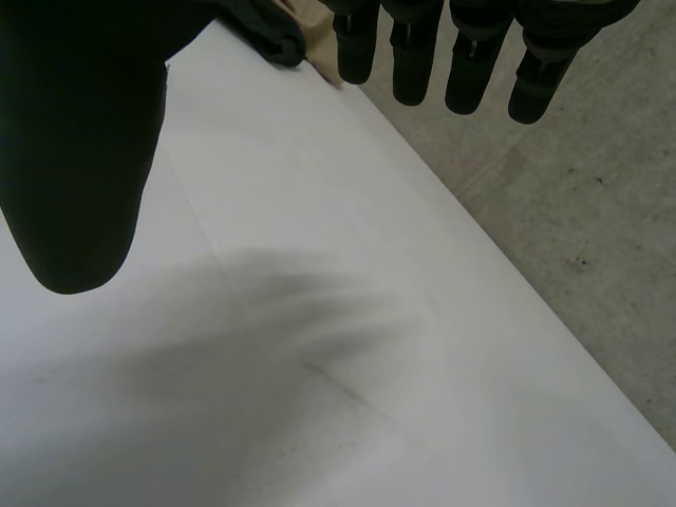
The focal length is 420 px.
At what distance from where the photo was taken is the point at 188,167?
26.9cm

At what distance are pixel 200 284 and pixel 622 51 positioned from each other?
25.68 inches

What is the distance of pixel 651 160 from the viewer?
543 millimetres

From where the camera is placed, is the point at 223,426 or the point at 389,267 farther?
the point at 389,267

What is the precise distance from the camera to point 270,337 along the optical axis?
0.702 ft

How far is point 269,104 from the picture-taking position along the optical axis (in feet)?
1.427

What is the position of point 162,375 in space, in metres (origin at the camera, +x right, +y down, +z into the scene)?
(-0.068, 0.049, 0.163)

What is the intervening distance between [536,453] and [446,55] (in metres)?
0.654

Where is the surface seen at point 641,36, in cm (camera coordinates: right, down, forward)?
(41.1, -28.6, 55.2)

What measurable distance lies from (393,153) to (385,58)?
29.1 cm

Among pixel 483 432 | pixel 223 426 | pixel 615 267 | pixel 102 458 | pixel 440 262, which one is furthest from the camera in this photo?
pixel 615 267

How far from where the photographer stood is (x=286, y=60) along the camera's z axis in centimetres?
55.0

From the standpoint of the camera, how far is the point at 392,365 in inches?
10.26

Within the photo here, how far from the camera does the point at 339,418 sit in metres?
0.205

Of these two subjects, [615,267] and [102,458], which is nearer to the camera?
[102,458]

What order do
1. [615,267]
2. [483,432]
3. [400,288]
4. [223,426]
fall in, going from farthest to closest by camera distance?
[615,267], [400,288], [483,432], [223,426]

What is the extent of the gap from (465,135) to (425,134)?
77 mm

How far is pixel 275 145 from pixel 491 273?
32.7 cm

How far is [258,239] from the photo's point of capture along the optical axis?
26.4 cm

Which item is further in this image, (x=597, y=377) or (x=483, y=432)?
(x=597, y=377)

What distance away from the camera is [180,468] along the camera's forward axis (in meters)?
0.144

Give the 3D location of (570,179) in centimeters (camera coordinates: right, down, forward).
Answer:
(34.5, -10.4, 60.3)

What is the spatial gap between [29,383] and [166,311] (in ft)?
0.195
